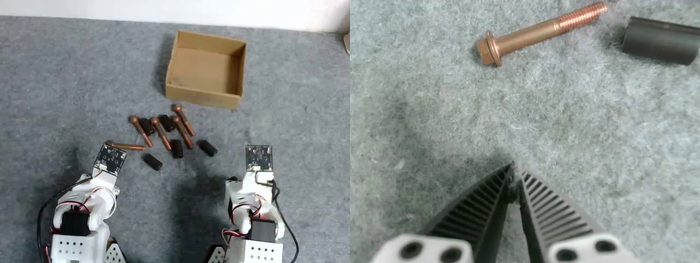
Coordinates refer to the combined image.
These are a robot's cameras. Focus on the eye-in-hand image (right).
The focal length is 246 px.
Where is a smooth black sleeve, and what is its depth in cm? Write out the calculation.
Position in the image: (660, 40)
Opposite edges: (658, 59), (664, 22)
Size in the image = √((664 − 658)² + (59 − 22)²) = 37 px
Physical size ≈ 1.7 cm
Distance = focal length × physical size / size in the image = 246 × 1.7 / 37 = 11.3 cm
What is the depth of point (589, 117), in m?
0.13
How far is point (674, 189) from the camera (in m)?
0.12
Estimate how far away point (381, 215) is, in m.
0.15
